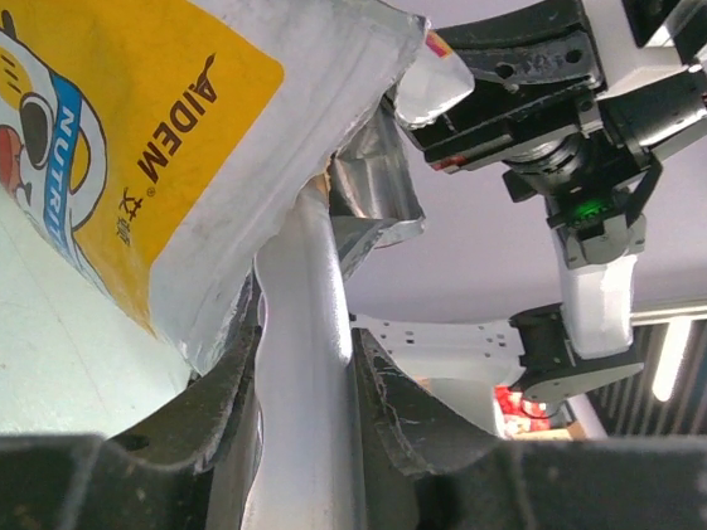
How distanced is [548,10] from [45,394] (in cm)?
35.2

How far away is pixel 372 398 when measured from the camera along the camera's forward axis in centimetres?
9.7

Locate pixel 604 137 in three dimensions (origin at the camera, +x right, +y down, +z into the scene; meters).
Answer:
(0.163, -0.083, 0.364)

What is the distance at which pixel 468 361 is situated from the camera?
583mm

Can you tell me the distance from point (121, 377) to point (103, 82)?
0.269m

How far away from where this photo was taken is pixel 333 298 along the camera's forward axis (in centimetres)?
13.5

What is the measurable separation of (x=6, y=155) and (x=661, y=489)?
0.827 ft

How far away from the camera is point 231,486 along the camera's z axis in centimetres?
7.1

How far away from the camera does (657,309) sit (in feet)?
3.175

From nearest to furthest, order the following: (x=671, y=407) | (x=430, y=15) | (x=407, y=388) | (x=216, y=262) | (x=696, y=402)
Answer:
(x=407, y=388) → (x=216, y=262) → (x=430, y=15) → (x=696, y=402) → (x=671, y=407)

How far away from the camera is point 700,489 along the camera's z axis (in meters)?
0.033

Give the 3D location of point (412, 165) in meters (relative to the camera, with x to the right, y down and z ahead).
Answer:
(0.085, -0.147, 0.807)

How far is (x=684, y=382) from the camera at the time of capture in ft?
11.267

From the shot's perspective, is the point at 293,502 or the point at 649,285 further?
the point at 649,285

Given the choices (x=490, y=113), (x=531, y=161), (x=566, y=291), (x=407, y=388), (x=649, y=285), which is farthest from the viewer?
(x=649, y=285)

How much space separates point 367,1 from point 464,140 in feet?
0.530

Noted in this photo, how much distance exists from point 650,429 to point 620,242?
4.060 metres

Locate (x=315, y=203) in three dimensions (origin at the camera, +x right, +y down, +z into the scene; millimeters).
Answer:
(-11, -18, 157)

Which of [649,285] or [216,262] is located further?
[649,285]

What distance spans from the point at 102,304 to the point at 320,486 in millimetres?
320

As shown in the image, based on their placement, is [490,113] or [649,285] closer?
[490,113]

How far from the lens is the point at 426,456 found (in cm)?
6.6

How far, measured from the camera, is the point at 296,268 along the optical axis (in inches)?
5.47
